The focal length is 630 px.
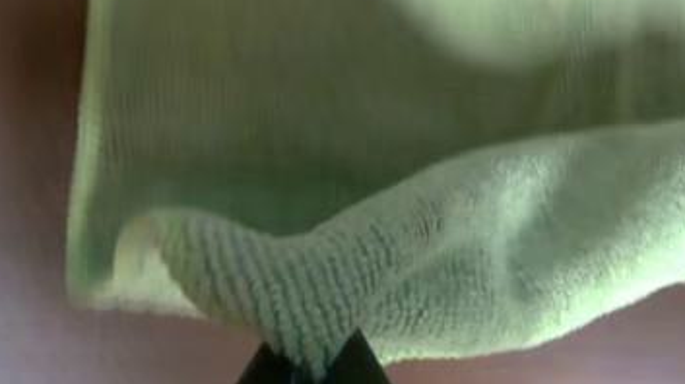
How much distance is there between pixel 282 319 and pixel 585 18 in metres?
0.18

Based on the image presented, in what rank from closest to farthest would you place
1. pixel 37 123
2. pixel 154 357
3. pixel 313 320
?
pixel 313 320 < pixel 37 123 < pixel 154 357

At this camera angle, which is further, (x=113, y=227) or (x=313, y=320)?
(x=113, y=227)

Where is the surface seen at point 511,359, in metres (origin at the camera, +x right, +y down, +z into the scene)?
(0.059, 0.059, 0.233)

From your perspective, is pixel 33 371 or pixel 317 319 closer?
pixel 317 319

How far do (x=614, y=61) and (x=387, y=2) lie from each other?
0.308 feet

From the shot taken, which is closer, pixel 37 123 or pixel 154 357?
pixel 37 123

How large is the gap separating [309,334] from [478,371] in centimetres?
15.1

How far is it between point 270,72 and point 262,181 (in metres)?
0.03

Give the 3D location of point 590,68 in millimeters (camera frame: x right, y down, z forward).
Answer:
(86, -43, 220)

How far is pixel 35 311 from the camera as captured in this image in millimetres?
152

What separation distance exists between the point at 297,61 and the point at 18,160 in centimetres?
7.5

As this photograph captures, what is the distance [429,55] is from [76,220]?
0.11m

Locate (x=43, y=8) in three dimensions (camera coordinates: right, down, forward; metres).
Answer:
(-0.070, -0.043, 0.140)

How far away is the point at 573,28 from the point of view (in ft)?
0.71

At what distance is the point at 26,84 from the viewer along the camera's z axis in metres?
0.14

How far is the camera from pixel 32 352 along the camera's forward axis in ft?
0.50

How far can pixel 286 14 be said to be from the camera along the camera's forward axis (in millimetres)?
167

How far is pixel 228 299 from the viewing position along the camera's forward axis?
90 mm

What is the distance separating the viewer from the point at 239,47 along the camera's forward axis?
163mm

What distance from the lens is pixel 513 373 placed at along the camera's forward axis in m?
0.23

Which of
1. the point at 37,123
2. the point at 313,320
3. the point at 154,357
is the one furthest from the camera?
the point at 154,357

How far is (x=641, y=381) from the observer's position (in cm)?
27.3
